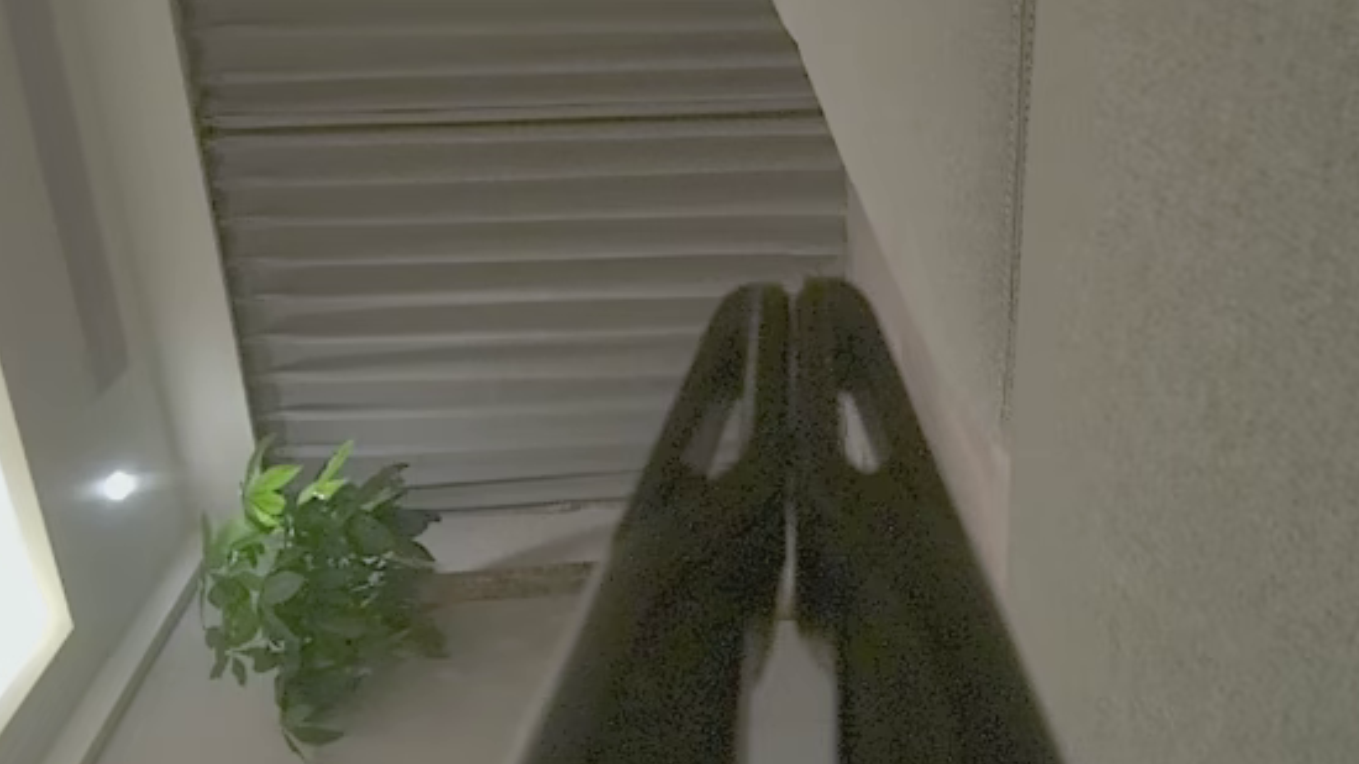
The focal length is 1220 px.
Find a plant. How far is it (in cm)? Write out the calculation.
Pixel: (315, 584)
Edge pixels: (204, 611), (424, 584)
Span in pixels = sqrt((424 - 204)**2 + (611 - 584)**2) = 222 px
Real span ~ 61.8 cm
Depth = focal length * real span / span in pixels = 1220 * 61.8 / 222 = 339.6 cm
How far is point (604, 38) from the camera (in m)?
3.907
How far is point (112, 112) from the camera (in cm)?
373.8
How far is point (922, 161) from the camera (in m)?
0.717
